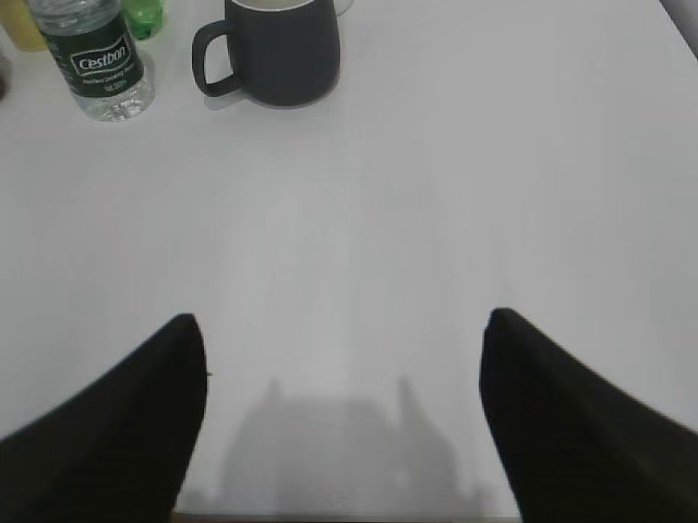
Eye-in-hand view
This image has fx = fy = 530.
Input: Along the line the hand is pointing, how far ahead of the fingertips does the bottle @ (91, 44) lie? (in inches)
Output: 11.6 in
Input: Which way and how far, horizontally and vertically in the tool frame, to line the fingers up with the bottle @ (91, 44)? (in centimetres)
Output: left by 16.8 cm, then up by 4.4 cm
